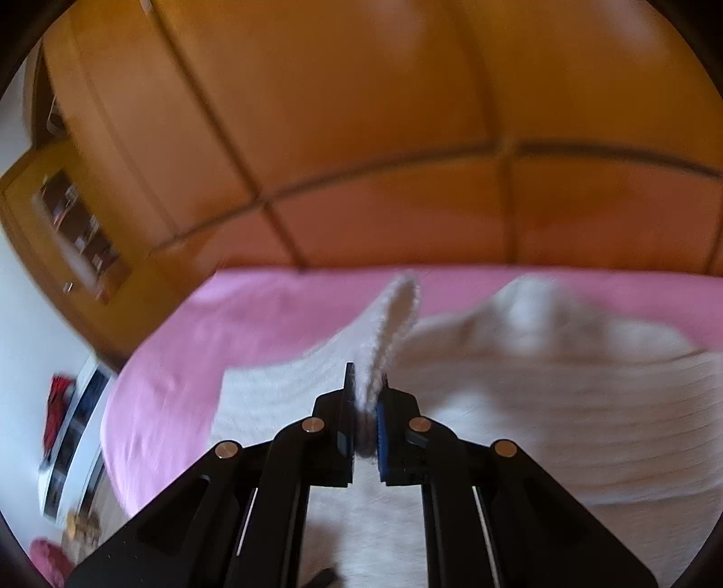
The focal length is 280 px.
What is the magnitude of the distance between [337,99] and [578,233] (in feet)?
1.104

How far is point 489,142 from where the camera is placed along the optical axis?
24.5cm

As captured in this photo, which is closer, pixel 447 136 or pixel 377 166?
pixel 447 136

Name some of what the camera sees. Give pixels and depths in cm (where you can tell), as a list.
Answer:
- sleeve [384, 326]: 13.0 cm
- sweater [542, 385]: 18.1 cm
- open shelf [77, 226]

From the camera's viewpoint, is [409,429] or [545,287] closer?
[409,429]

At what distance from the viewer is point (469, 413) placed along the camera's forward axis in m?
0.191

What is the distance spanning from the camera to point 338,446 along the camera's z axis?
0.075 m

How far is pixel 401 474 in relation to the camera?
2.58 inches

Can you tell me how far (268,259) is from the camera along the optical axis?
0.542 meters

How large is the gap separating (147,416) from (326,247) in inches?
17.14

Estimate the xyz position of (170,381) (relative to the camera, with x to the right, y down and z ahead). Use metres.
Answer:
(-0.330, 0.135, 0.390)

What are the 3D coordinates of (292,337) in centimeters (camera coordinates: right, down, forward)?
(-9.4, 4.7, 37.3)

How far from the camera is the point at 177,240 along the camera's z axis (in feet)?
2.030

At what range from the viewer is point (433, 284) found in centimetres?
36.1

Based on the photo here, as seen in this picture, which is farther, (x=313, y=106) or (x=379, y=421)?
(x=313, y=106)

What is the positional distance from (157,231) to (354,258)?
622 mm

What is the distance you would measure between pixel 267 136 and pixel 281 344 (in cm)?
29.7

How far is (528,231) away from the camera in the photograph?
29.7 centimetres
